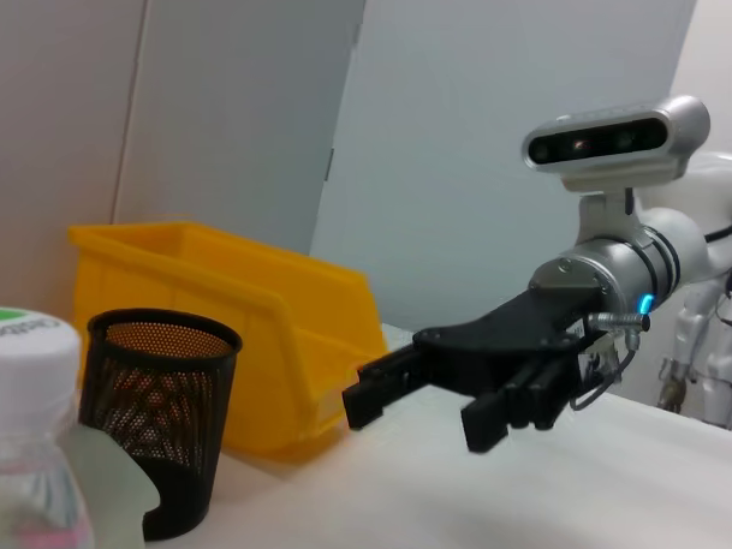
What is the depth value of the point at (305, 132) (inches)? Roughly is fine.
Roughly 34 inches.
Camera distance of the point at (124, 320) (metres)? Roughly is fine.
Roughly 0.42 metres.
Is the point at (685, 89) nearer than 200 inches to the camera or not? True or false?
True.
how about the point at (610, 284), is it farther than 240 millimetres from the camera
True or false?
True.
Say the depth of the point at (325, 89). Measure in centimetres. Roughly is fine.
Roughly 88 centimetres.
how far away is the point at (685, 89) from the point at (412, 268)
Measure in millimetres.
Roughly 1785 millimetres.
